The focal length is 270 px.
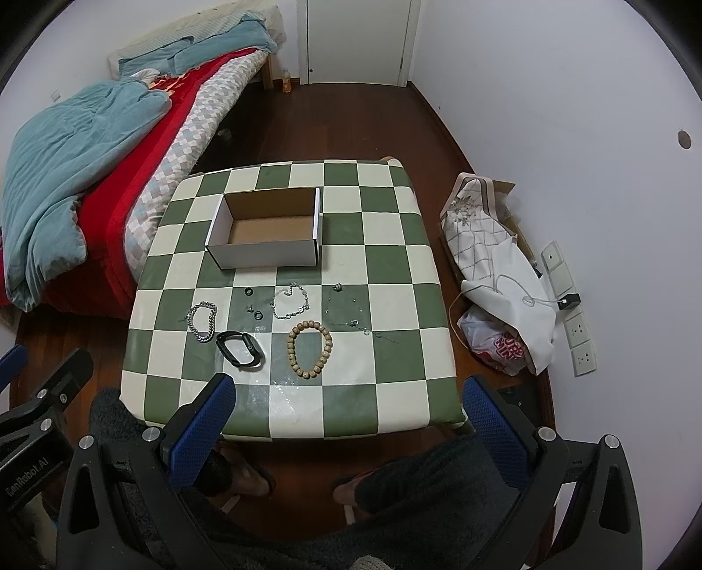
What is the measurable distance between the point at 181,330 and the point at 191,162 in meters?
0.56

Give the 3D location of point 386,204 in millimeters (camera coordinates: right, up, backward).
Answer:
(75, 190, -522)

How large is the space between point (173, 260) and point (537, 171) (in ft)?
3.68

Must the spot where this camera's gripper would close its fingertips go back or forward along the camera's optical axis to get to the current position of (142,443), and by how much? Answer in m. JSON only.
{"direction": "back", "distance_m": 0.075}

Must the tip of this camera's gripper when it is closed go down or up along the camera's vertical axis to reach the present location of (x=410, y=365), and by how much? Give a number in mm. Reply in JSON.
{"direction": "down", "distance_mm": 63}

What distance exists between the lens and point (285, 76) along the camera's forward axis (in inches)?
64.31

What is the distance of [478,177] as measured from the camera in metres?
0.78

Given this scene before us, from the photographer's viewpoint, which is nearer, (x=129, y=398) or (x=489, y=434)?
(x=489, y=434)

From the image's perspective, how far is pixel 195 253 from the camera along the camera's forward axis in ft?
1.48

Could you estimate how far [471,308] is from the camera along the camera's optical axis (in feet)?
2.75

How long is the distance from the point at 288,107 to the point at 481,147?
52.90 inches

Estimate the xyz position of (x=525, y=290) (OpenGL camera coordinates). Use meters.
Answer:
(0.534, 0.021, -0.697)

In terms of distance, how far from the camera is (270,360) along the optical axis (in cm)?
37.6

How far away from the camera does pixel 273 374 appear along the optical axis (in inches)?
14.47

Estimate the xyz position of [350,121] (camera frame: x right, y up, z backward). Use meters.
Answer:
(0.008, 1.119, -1.457)

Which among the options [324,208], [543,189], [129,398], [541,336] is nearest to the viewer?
[129,398]

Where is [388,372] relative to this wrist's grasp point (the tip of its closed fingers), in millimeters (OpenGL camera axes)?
(56, -72, -248)

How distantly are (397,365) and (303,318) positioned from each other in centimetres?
15.7

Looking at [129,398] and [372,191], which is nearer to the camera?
[129,398]

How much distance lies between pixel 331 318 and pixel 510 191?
34.07 inches

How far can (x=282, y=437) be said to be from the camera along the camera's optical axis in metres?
0.34

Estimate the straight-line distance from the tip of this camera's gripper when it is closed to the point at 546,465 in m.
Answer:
0.10

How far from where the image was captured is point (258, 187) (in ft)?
1.74

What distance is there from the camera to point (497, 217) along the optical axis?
0.89m

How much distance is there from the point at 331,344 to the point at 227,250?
0.22 metres

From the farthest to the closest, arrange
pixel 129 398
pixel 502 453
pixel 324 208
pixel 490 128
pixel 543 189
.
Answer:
pixel 490 128
pixel 543 189
pixel 324 208
pixel 129 398
pixel 502 453

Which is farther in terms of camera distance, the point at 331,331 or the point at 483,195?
the point at 483,195
